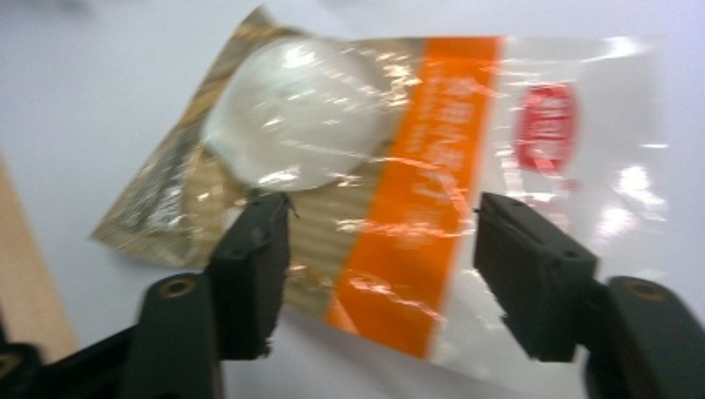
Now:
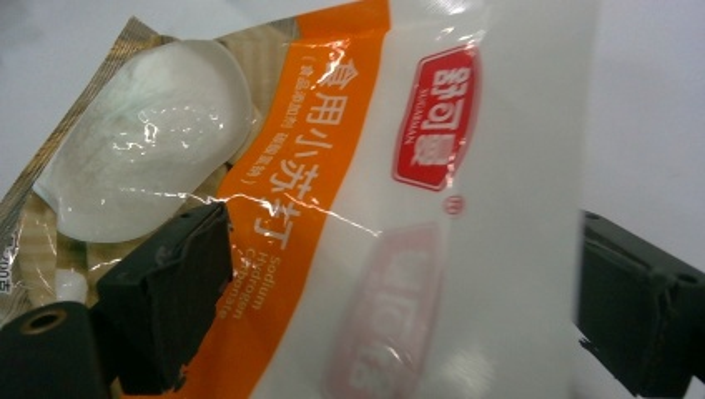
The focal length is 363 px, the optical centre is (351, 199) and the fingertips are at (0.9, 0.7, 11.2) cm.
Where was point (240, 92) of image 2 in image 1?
[379, 88]
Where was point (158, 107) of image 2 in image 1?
[315, 88]
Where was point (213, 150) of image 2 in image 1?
[365, 130]
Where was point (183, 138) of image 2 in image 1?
[343, 116]
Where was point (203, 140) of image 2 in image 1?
[358, 119]
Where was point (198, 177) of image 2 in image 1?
[364, 147]
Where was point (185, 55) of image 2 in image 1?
[325, 51]
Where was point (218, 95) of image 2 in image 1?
[363, 87]
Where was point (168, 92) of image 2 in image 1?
[320, 78]
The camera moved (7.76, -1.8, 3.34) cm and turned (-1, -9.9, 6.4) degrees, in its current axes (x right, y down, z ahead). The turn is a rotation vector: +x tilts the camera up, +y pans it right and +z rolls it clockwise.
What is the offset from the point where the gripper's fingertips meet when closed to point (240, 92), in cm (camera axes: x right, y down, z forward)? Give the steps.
Match in image 1: (379, 88)
Lens distortion: small
Corrected for the turn = (379, 88) rotated by (1, 9.9, -6.4) degrees = (430, 72)
Parallax in x = 430 - 240 = 190 px
Pixels from centre = 430 - 351 = 79 px
Depth = (focal length × move right - pixels from centre × move ahead) / parallax = (363 × 7.76 - 79 × 3.34) / 190 = (2816.88 - 263.86) / 190 = 2553.02 / 190 = 13.4 cm
Right of the camera = (x - centre x) × depth / focal length = (240 - 351) × 13.4 / 363 = -4.1 cm
Down from the camera = (y - centre y) × depth / focal length = (92 - 199) × 13.4 / 363 = -3.9 cm
From the fingertips = (right, down, depth) - fingertips = (-4.1, -3.9, 13.4) - (0.9, 0.7, 11.2) = (-5.0, -4.6, 2.2) cm
Is that point where the fingertips would close? no
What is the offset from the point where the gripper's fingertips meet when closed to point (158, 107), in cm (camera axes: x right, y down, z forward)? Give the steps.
Match in image 1: (315, 88)
Lens distortion: small
Corrected for the turn = (315, 88) rotated by (1, 9.9, -6.4) degrees = (365, 83)
Parallax in x = 365 - 158 = 207 px
Pixels from centre = 365 - 351 = 14 px
Depth = (focal length × move right - pixels from centre × move ahead) / parallax = (363 × 7.76 - 14 × 3.34) / 207 = (2816.88 - 46.76) / 207 = 2770.12 / 207 = 13.4 cm
Right of the camera = (x - centre x) × depth / focal length = (158 - 351) × 13.4 / 363 = -7.1 cm
Down from the camera = (y - centre y) × depth / focal length = (107 - 199) × 13.4 / 363 = -3.4 cm
From the fingertips = (right, down, depth) - fingertips = (-7.1, -3.4, 13.4) - (0.9, 0.7, 11.2) = (-8.0, -4.1, 2.2) cm
Is that point where the fingertips would close? no
